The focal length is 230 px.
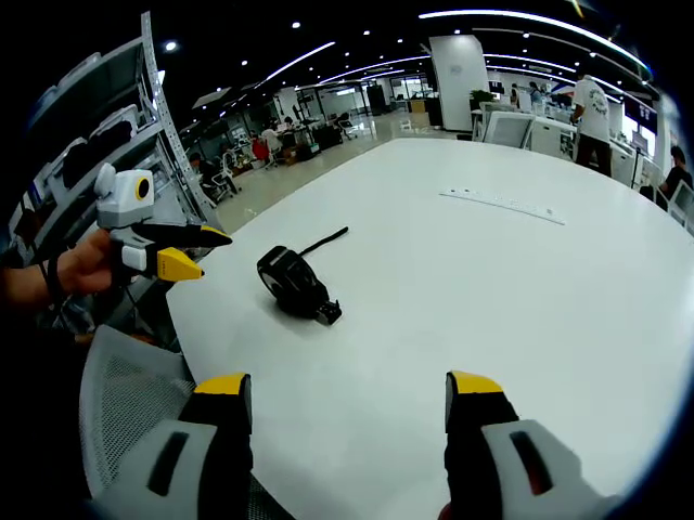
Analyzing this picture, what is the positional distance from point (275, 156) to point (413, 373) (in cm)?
534.1

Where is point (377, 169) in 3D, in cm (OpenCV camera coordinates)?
(8.4, -31.4, 68.7)

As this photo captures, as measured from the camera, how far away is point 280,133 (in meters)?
4.275

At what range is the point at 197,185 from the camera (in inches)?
31.79

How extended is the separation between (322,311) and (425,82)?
651.0 centimetres

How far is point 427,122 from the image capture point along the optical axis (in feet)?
15.121

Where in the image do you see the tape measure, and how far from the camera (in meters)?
(296, 283), 0.272 meters

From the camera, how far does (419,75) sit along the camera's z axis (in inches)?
164.48

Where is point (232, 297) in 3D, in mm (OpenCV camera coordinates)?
(-214, 54, 371)

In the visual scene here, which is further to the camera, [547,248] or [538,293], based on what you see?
[547,248]

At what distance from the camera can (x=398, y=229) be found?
40.7 centimetres

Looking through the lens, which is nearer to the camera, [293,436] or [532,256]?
[293,436]

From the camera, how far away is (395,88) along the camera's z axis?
4719 mm

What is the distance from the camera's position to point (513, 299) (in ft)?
0.781

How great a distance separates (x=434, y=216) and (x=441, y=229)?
0.153 feet

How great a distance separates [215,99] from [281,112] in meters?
1.869

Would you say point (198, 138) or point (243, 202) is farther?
point (198, 138)

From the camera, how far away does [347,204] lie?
53.3cm
